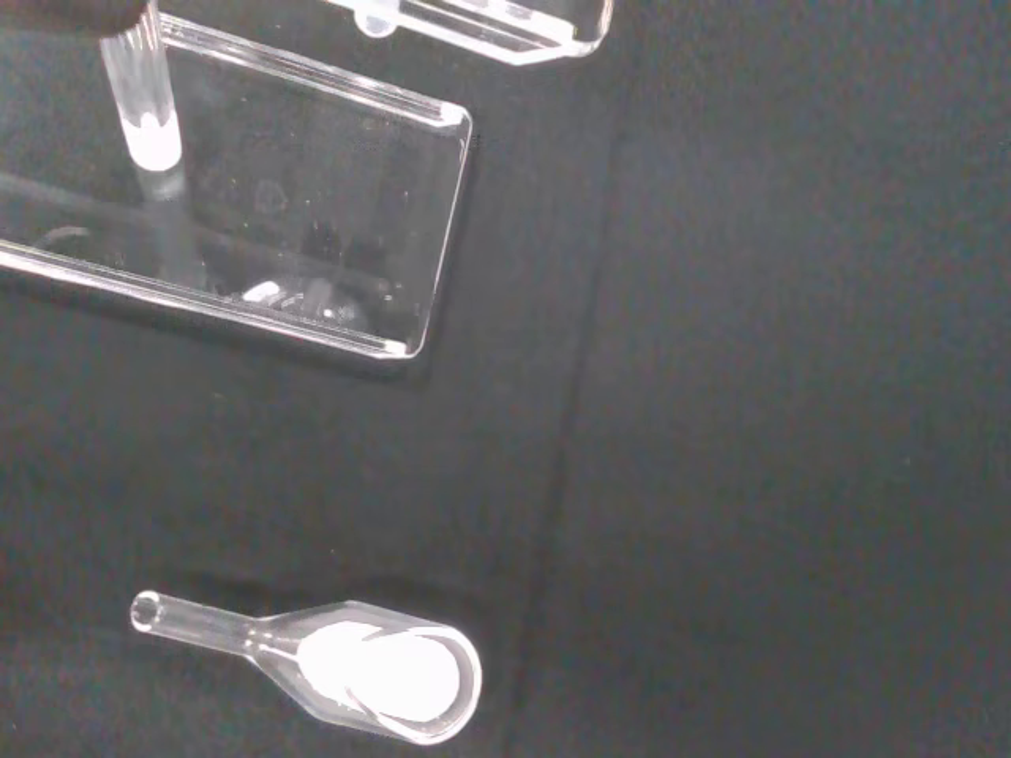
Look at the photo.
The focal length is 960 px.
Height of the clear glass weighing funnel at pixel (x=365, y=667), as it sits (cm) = 1.9
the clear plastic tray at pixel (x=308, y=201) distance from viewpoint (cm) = 33.4
